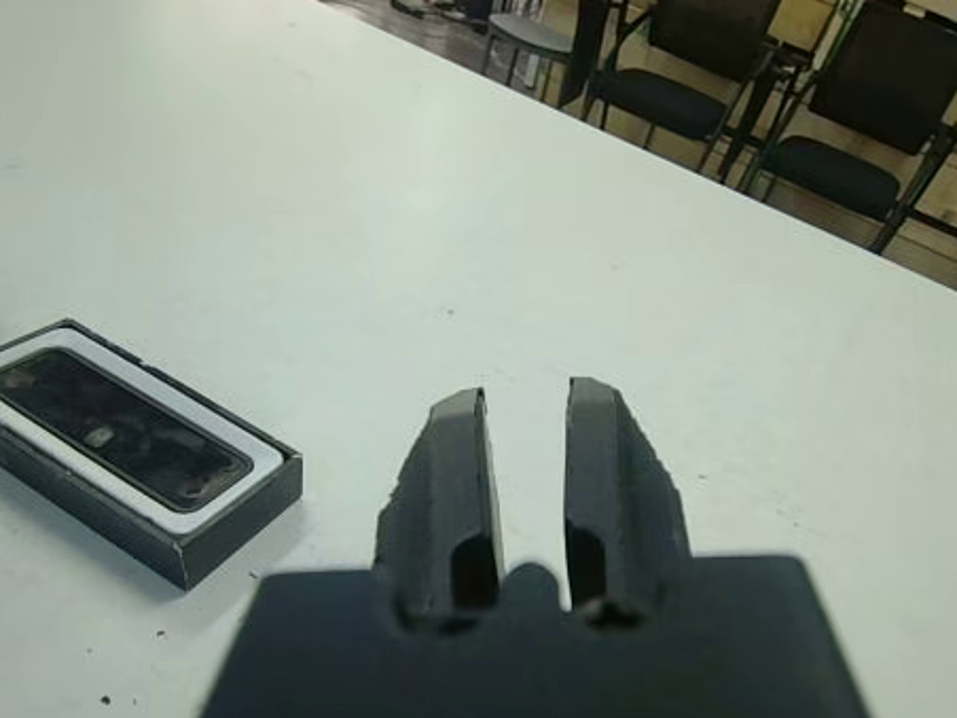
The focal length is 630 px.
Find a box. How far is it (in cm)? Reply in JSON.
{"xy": [166, 515], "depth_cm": 17.8}
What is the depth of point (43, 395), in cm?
19.9
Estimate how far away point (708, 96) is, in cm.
230.0
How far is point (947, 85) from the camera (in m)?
2.101
